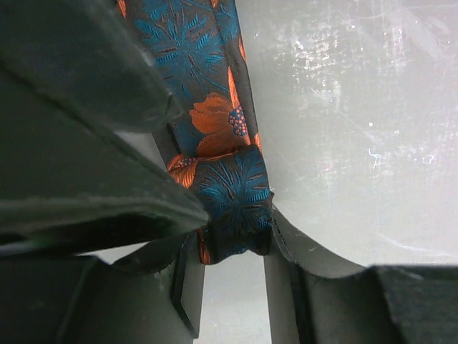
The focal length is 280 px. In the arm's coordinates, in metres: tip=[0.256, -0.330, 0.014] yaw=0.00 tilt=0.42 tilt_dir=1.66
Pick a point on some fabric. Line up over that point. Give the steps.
Fabric: pixel (210, 147)
Where the gripper would land: (234, 208)
Error right in the image ≈ -0.010 m
Error up in the image ≈ 0.038 m
Image right, in the arm's axes = (cos(yaw), sin(yaw)) = (cos(0.00), sin(0.00)) = (1.000, 0.000)
Image up, in the arm's axes = (-sin(yaw), cos(yaw)) = (0.000, 1.000)
Move = error right × image right + error up × image up = -0.010 × (1.000, 0.000) + 0.038 × (0.000, 1.000) = (-0.010, 0.038) m
Goal = tip + move = (0.256, -0.330) + (-0.010, 0.038) = (0.246, -0.292) m
Length of the move = √((-0.010)² + 0.038²) = 0.039 m
Lined up already (within 0.02 m)? 0.039 ≥ 0.02, so no
